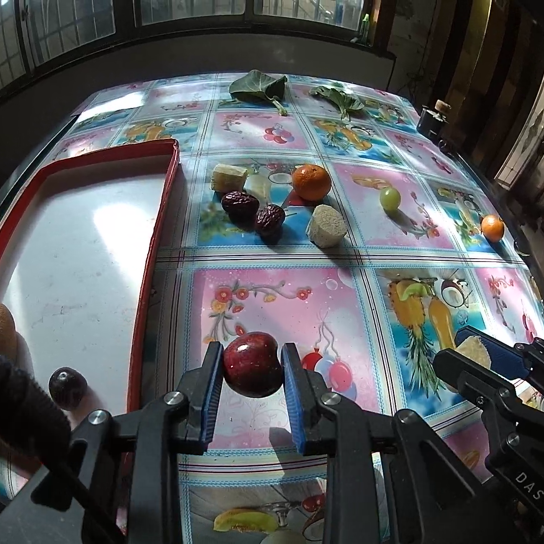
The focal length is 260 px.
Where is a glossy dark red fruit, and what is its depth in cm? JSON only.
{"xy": [251, 368], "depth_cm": 10.6}
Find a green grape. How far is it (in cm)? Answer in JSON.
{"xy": [390, 198], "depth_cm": 22.4}
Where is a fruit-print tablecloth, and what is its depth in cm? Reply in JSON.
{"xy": [276, 301], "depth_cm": 17.9}
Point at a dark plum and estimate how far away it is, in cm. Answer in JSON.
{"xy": [67, 387], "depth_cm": 11.6}
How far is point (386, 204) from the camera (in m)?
0.228
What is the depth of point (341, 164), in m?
0.274
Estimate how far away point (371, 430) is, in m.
0.066
